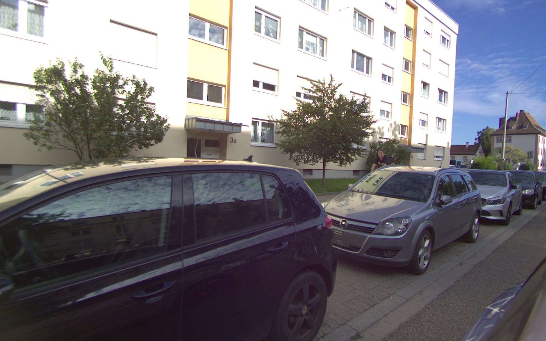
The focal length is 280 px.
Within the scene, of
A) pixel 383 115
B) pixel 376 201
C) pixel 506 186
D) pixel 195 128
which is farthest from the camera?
pixel 383 115

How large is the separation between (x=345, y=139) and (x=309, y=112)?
76.9 inches

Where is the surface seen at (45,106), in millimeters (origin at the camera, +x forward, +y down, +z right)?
(8182, -1703, -6492)

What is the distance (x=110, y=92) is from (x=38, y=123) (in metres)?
3.02

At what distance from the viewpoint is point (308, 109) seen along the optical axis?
12.3 meters

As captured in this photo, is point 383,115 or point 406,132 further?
point 406,132

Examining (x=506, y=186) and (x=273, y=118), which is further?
(x=273, y=118)

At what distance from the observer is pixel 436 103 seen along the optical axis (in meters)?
27.3

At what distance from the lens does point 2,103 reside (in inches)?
363

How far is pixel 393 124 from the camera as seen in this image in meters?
22.7

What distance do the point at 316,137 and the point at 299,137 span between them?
2.32m

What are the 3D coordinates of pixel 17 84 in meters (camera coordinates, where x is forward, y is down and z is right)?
(9.11, -2.56, -8.13)

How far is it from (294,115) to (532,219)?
9.03 meters

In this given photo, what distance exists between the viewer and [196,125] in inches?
453

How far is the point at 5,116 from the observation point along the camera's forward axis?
30.2ft

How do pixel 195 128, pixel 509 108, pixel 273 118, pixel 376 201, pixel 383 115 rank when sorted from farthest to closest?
pixel 509 108, pixel 383 115, pixel 273 118, pixel 195 128, pixel 376 201

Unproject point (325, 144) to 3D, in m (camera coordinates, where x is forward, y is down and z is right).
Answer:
(12.02, -0.92, 2.39)

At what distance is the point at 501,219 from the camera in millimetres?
7664

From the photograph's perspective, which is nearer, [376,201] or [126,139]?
[376,201]

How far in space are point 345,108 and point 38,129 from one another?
36.4ft

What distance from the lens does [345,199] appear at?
15.2 feet

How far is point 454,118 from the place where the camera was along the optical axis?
2992cm

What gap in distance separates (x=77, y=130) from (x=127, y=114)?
60.6 inches
